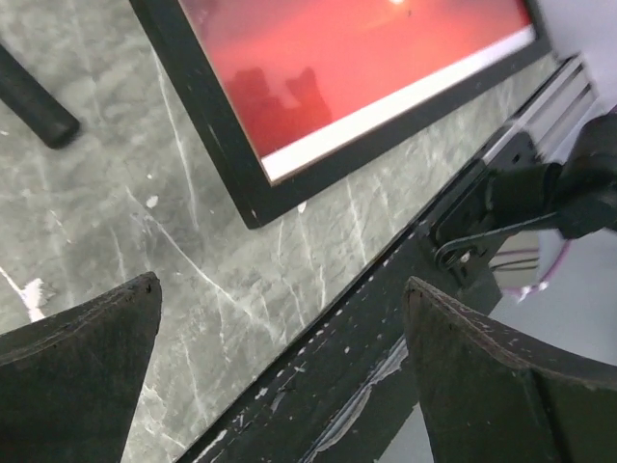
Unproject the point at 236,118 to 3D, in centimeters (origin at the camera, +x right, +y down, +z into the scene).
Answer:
(-4.7, -7.3, 26.9)

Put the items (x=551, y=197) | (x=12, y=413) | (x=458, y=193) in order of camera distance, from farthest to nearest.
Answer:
(x=458, y=193) → (x=551, y=197) → (x=12, y=413)

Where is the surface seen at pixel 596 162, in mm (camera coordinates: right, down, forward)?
(208, -50, 304)

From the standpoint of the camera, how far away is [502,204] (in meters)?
0.391

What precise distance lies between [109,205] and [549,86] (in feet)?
1.692

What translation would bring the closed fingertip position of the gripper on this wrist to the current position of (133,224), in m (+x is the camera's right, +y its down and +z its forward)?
(-0.094, -0.023, 0.094)

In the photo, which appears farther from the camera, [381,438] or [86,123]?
[381,438]

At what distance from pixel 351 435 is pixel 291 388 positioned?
6.4cm

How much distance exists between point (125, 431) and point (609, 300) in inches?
24.73

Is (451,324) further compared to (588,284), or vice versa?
(588,284)

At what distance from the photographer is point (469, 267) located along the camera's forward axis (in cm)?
39.4

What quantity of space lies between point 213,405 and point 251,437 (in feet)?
0.118

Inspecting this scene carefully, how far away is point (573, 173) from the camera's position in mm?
318

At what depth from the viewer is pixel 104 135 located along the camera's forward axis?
0.238 m

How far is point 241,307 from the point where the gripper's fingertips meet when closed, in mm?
136

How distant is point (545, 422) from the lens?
0.064 m

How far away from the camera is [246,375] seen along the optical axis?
0.276 meters

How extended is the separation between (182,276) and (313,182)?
0.367 ft

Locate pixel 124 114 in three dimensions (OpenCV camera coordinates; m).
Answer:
(-0.110, -0.070, 0.245)

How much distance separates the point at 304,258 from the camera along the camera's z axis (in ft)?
1.004

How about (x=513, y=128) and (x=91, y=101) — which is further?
(x=513, y=128)

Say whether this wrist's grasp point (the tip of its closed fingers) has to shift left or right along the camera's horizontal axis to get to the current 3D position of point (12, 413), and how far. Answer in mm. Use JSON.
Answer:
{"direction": "left", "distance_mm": 42}

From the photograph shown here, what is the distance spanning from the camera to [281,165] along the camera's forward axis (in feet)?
0.941

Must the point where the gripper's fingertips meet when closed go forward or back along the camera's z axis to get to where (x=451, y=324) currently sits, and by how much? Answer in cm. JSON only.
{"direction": "back", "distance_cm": 4.7}

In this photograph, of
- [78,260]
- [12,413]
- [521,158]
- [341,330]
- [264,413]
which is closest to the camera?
[12,413]

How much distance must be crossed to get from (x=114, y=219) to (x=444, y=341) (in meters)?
0.200

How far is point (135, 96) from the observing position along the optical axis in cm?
24.8
